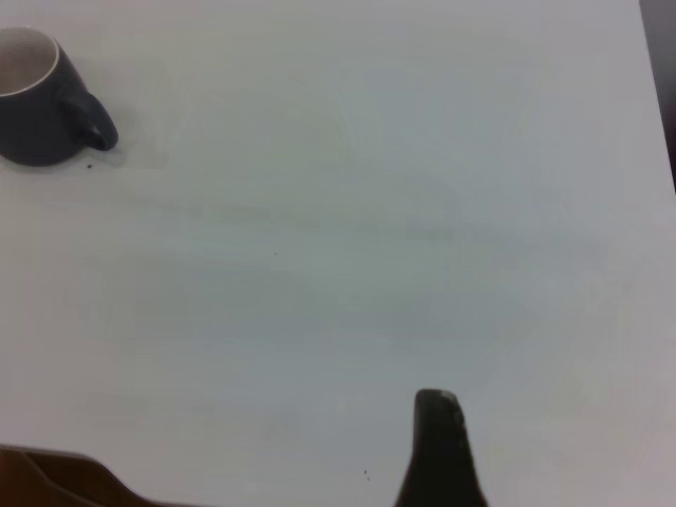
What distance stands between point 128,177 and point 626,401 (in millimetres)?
439

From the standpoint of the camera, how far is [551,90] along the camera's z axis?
614mm

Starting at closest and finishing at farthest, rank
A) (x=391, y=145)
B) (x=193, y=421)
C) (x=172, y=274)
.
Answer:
(x=193, y=421), (x=172, y=274), (x=391, y=145)

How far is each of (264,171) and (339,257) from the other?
0.11m

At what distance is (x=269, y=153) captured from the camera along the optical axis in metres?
0.58

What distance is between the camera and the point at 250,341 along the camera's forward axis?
0.49 metres

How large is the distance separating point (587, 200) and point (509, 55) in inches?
6.90

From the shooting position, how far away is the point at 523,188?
561mm

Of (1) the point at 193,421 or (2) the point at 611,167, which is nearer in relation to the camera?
(1) the point at 193,421

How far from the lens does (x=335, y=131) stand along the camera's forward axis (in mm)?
590

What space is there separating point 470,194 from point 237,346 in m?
0.24

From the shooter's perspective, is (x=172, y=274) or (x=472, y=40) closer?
(x=172, y=274)

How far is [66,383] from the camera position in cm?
47.6

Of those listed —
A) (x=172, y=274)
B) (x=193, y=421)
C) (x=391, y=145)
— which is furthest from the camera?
(x=391, y=145)

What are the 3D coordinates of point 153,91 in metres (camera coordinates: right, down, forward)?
(-0.168, -0.158, 0.610)

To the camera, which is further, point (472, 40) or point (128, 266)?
point (472, 40)

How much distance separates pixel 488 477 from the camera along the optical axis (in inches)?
17.57

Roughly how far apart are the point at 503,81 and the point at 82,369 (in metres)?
0.45

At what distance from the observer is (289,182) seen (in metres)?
0.56

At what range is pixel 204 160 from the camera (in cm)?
57.3

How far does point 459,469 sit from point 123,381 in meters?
0.42

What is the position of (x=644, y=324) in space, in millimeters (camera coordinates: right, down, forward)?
(242, 51, 501)

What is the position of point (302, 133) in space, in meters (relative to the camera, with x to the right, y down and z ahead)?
(-0.027, -0.115, 0.588)
